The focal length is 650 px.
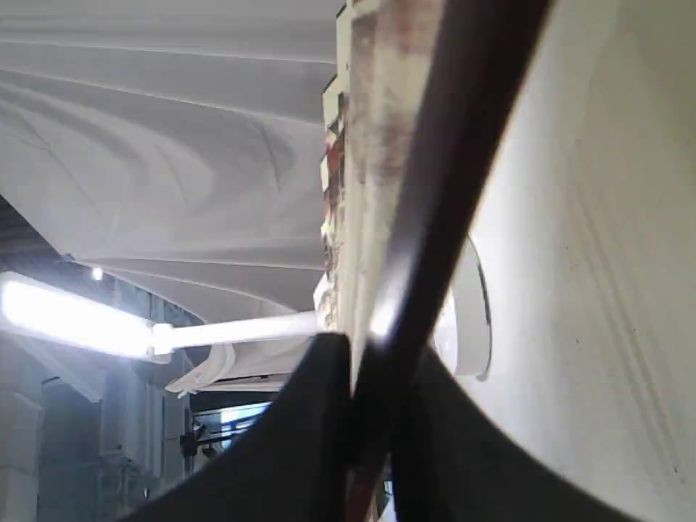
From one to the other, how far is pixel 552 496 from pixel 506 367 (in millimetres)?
458

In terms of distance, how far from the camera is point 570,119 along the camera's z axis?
359mm

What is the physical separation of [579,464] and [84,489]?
4.759m

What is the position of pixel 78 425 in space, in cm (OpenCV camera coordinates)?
(-185.8, 113.4, 461.2)

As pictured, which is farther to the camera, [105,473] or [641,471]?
[105,473]

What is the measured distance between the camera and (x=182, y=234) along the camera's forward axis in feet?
6.686

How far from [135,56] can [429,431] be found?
1.688m

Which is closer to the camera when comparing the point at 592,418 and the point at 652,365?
the point at 652,365

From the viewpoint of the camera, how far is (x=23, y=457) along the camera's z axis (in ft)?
13.331

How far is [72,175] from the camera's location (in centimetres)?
189.8

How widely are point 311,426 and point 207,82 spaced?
1662mm

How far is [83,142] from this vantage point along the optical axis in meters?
1.817

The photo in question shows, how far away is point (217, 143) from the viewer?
1.813 m

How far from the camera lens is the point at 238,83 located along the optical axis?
1640mm

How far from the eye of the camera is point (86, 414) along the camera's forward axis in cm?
469.3

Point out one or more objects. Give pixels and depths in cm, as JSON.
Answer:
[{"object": "lamp", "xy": [75, 318], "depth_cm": 56.3}]

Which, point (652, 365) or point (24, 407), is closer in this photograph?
point (652, 365)

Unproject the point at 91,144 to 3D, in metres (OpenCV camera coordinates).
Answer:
(-0.707, -0.322, 1.821)
